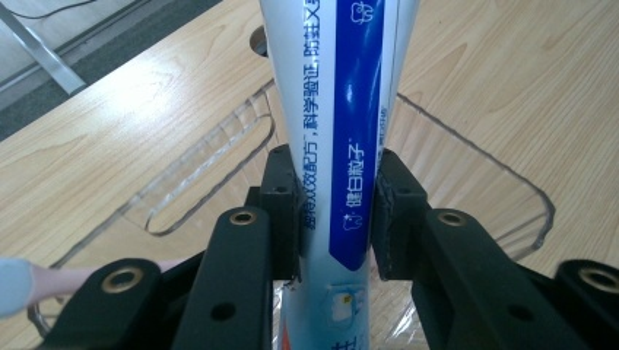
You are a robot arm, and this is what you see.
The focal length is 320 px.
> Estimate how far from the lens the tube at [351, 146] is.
81 mm
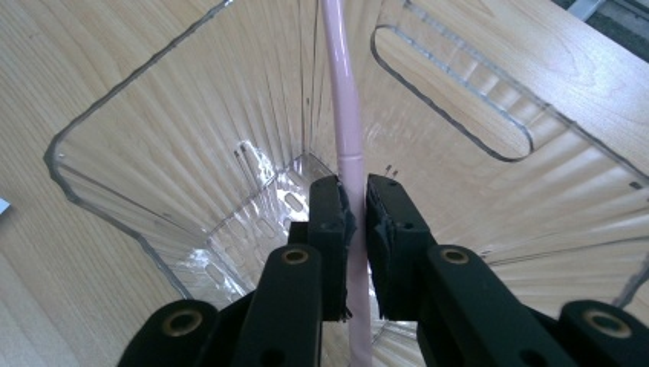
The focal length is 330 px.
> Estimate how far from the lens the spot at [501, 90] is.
216 mm
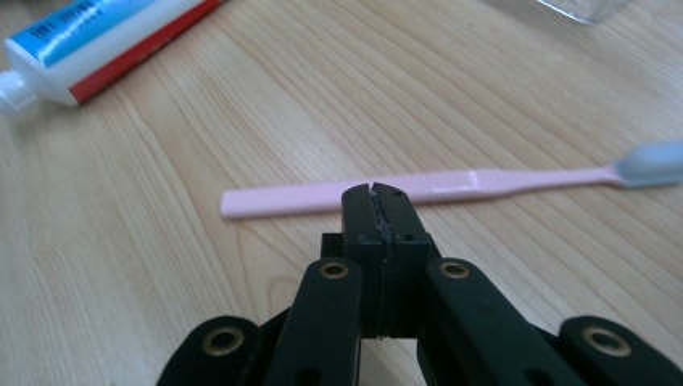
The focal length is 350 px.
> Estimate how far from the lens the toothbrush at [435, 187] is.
146 mm
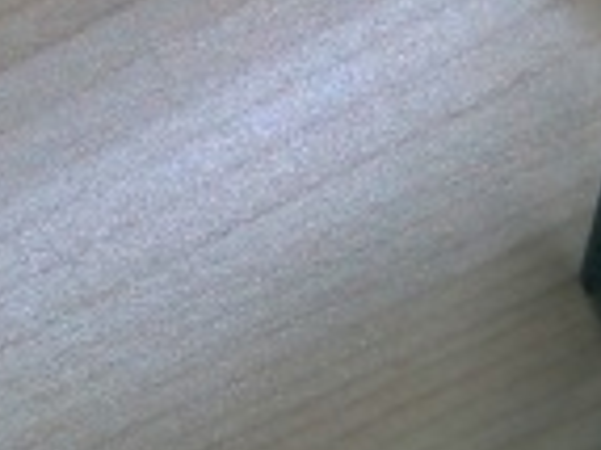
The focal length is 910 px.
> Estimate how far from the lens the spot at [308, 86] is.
111 mm
